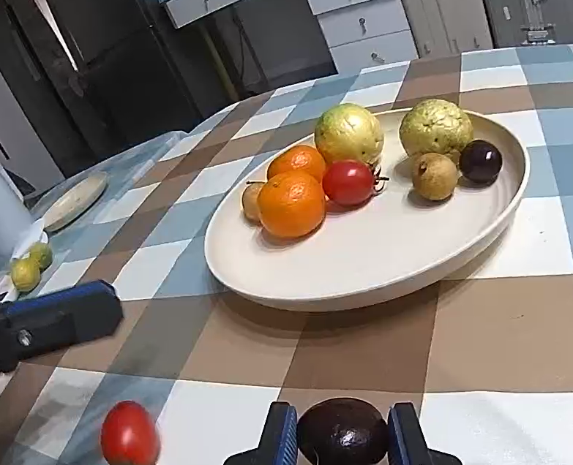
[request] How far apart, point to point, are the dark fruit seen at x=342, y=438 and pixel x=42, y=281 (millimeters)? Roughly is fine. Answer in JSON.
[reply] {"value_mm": 746}
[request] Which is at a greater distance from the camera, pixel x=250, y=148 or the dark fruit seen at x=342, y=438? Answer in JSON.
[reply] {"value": "pixel x=250, y=148"}
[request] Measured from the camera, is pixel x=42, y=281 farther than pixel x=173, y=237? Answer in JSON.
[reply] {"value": true}
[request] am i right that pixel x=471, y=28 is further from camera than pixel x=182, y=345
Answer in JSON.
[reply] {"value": true}
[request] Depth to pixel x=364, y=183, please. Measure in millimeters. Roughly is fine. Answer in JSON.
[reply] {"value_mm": 270}
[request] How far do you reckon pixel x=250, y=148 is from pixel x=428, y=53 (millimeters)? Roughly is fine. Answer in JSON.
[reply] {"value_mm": 1451}
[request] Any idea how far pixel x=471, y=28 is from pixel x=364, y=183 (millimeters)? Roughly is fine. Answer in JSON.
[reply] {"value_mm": 1578}
